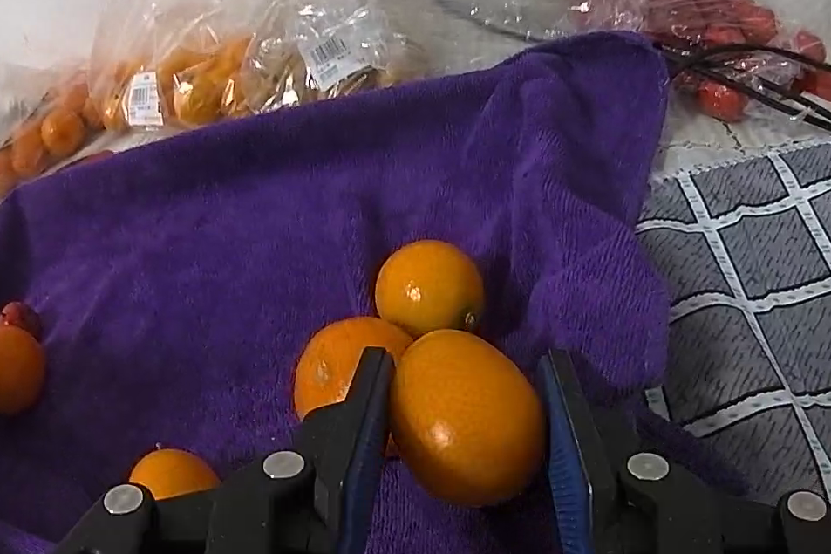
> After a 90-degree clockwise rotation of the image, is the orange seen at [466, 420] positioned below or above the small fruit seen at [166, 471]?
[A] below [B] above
A
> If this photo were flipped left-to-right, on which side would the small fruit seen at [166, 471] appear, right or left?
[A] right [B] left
A
